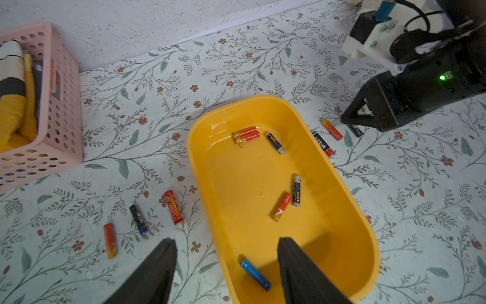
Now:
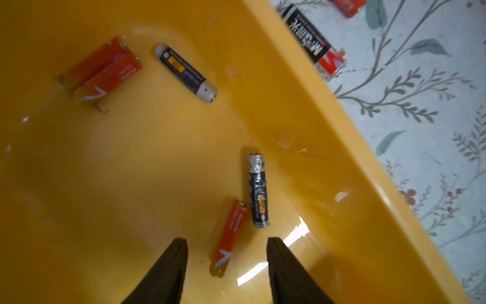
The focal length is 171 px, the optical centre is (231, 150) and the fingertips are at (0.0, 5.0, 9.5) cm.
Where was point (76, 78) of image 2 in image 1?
[239, 134]
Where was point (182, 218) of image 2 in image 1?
[263, 193]
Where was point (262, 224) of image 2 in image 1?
[297, 203]
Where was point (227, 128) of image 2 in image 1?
[287, 164]
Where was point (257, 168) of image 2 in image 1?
[297, 181]
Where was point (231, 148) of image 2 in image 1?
[287, 172]
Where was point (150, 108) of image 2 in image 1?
[259, 150]
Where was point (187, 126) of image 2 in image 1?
[272, 160]
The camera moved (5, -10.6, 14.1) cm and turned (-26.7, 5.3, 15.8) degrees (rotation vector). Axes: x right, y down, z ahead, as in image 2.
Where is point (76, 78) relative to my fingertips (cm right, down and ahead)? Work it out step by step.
Match in image 1: (239, 134)
Lens distortion: small
With the camera's turn undone = (239, 134) rotated by (26.7, -5.3, -15.8) degrees = (205, 44)
Shift in x = 205 − 76 = 129 px
Pixels from centre = 205 − 231 = -26 px
Depth = (focal length × move right − pixels from centre × move ahead) / shift = (171 × 5 − (-26) × 14.1) / 129 = (855 − (-366.6)) / 129 = 1221.6 / 129 = 9.5 cm
Right of the camera ≈ -8.6 cm
Down from the camera ≈ -3.8 cm
Offset = (right, down, depth) − fingertips = (-8.6, -3.8, 9.5) − (0.0, 5.0, 9.5) = (-8.6, -8.8, 0.0) cm
Would closing now pinch that exact spot? no
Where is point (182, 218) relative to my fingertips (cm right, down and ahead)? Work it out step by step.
Match in image 1: (263, 193)
Lens distortion: small
With the camera's turn undone = (263, 193) rotated by (26.7, -5.3, -15.8) degrees = (246, 105)
Shift in y = 105 − 218 = -113 px
Pixels from centre = 105 − 150 = -45 px
Depth = (focal length × move down − pixels from centre × move ahead) / shift = (171 × (-10.6) − (-45) × 14.1) / (-113) = (-1812.6 − (-634.5)) / (-113) = -1178.1 / (-113) = 10.4 cm
Right of the camera ≈ -3.0 cm
Down from the camera ≈ 3.9 cm
Offset = (right, down, depth) − fingertips = (-3.0, 3.9, 10.4) − (0.0, 5.0, 9.5) = (-3.0, -1.1, 0.9) cm
Would closing now pinch that exact spot? maybe
